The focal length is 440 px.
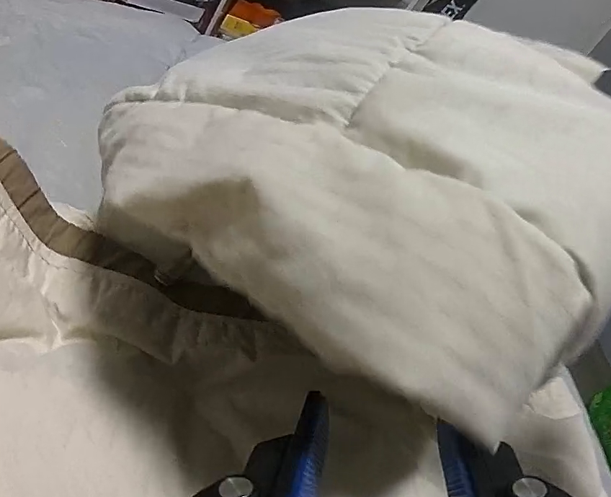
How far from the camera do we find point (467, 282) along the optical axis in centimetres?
8.8

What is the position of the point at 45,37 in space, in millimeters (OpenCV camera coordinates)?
(-388, -310, 506)

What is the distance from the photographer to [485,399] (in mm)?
82

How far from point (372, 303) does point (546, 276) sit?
39mm

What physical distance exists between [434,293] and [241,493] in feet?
0.187

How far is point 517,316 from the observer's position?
3.33 inches

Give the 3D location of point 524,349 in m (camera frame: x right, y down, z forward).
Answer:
(0.046, 0.021, 0.084)

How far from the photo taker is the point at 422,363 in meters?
0.085

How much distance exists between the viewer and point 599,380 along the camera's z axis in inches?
48.86

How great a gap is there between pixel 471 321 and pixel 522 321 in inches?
0.45

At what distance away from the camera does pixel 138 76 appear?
536mm

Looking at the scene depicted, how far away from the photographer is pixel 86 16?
0.590 metres

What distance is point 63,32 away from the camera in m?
0.533

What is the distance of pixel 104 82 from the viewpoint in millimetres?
497

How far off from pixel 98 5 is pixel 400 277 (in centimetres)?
80.3

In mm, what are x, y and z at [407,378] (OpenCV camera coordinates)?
(20, 26, 85)
